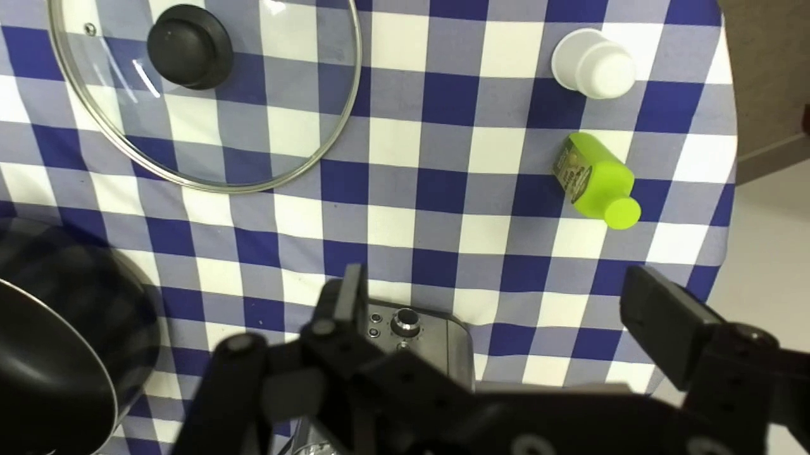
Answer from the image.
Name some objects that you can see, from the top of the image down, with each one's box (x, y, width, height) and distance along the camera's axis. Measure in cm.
- glass pot lid: [48, 0, 313, 193], 39.7 cm
- blue checkered tablecloth: [0, 0, 737, 455], 42.0 cm
- white plastic cup: [551, 28, 85, 71], 31.1 cm
- green bottle: [553, 132, 88, 97], 31.6 cm
- black cooking pot: [0, 219, 160, 236], 39.0 cm

